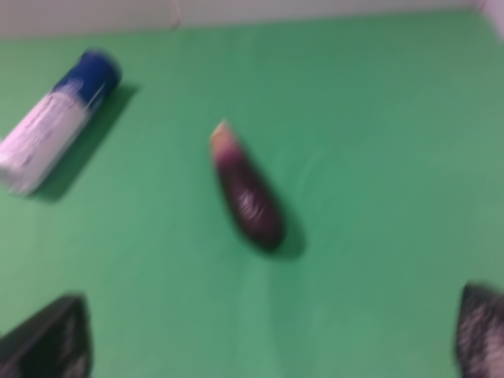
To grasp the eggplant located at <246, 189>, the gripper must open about 4.0 cm.
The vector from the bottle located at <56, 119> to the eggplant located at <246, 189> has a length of 20.4 cm.
